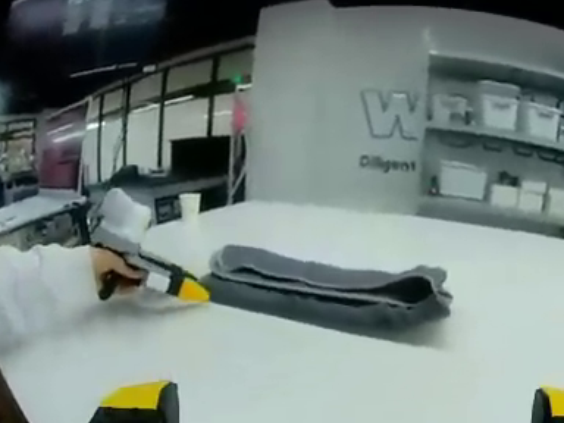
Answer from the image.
Operator: depth from camera for the towel at <329, 290>
Robot: That's 1.3 feet.
Operator: What's the range from the camera to point <473, 125>?
Robot: Somewhere near 5.8 feet.
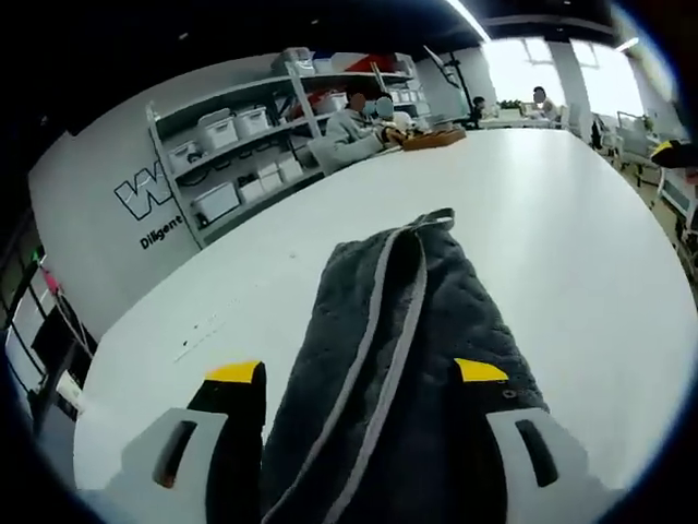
Operator: depth from camera for point <212, 260>
Robot: That's 1.9 feet.
Operator: What's the range from the camera to the towel at <398, 360>?
Robot: Somewhere near 0.3 feet.
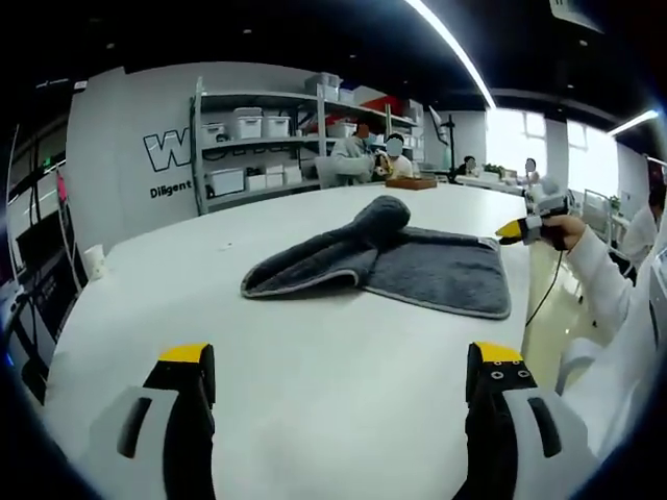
Operator: depth from camera for the grey towel at <416, 266>
Robot: That's 1.1 feet.
Operator: What's the range from the camera to the brown tray at <412, 182>?
Robot: Somewhere near 4.3 feet.
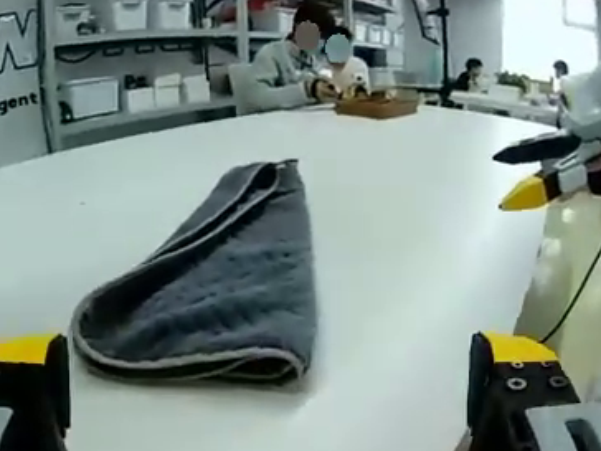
Operator: depth from camera for the white table at <390, 218>
Robot: That's 1.6 feet.
Operator: What's the range from the camera to point <118, 78>?
Robot: Somewhere near 7.8 feet.
